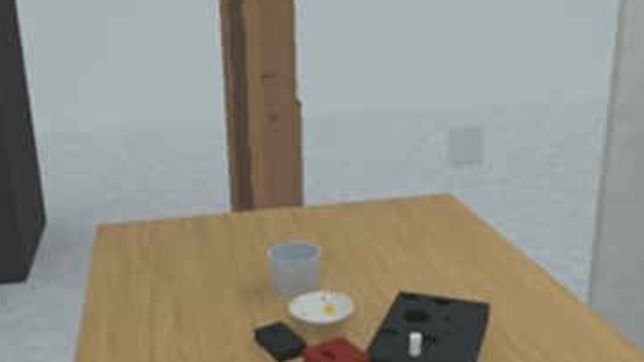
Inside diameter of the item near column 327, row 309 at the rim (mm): 98 millimetres
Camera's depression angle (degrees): 18 deg
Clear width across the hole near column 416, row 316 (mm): 44 millimetres
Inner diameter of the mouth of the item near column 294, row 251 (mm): 85 millimetres
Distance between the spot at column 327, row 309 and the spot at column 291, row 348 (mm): 147 millimetres
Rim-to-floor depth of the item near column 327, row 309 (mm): 28 millimetres
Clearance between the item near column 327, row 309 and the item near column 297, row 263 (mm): 38 millimetres
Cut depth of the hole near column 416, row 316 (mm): 20 millimetres
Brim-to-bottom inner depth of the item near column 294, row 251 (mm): 69 millimetres
